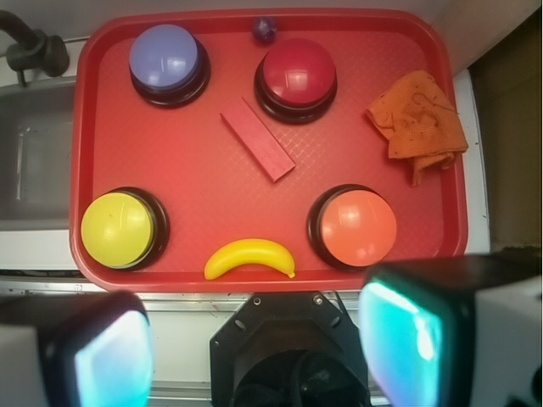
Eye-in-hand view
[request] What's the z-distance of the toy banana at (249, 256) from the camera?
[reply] ~28.5 centimetres
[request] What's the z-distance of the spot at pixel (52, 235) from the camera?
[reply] ~32.1 centimetres
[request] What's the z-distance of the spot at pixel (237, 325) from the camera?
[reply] ~29.3 centimetres
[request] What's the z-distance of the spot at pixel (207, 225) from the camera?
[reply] ~31.1 centimetres
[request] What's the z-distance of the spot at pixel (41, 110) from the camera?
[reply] ~33.3 centimetres
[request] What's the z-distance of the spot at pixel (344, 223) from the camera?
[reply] ~26.8 centimetres
